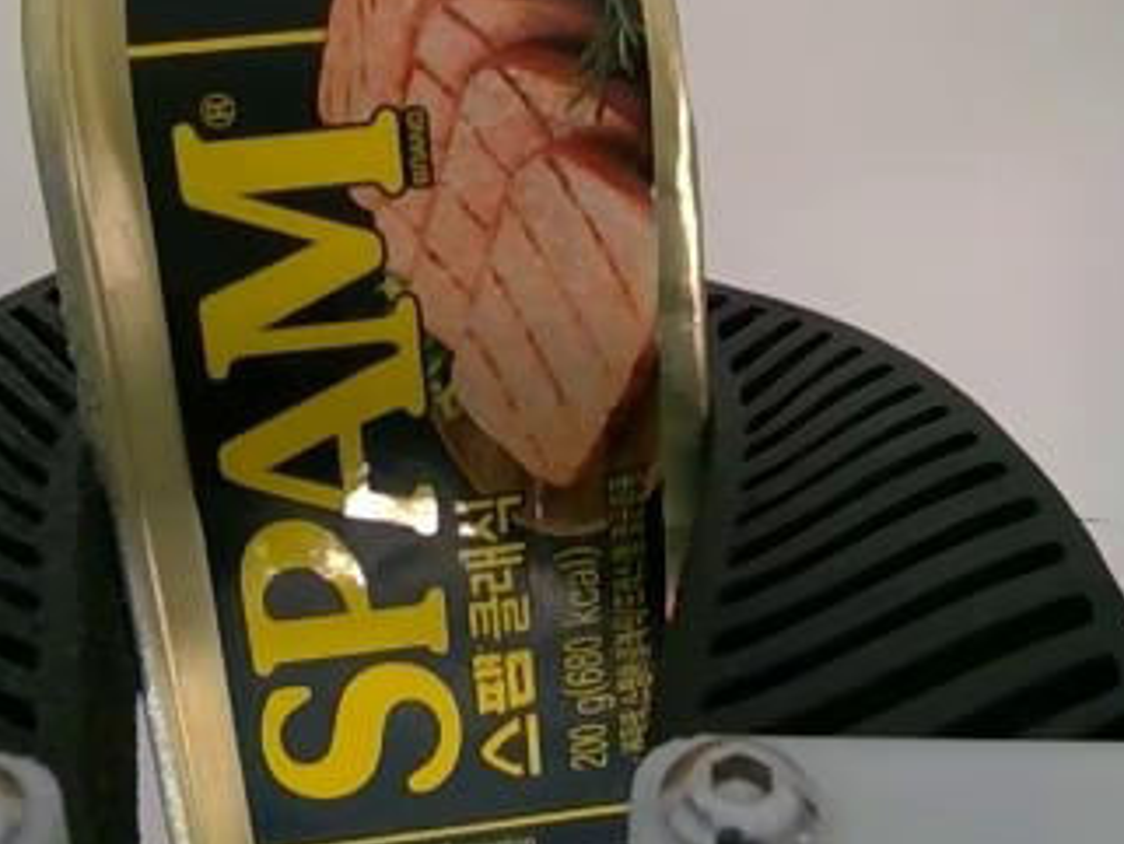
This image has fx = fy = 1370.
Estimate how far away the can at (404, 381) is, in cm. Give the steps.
Real span ~ 4.8 cm
Opposite edges: (90, 430), (703, 336)
Span in pixels = sqrt((703 - 90)**2 + (430 - 336)**2) = 620 px
Distance = focal length * real span / span in pixels = 1370 * 4.8 / 620 = 10.6 cm
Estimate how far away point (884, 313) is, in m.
0.321
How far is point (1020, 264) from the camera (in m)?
0.328
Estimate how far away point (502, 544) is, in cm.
10.9
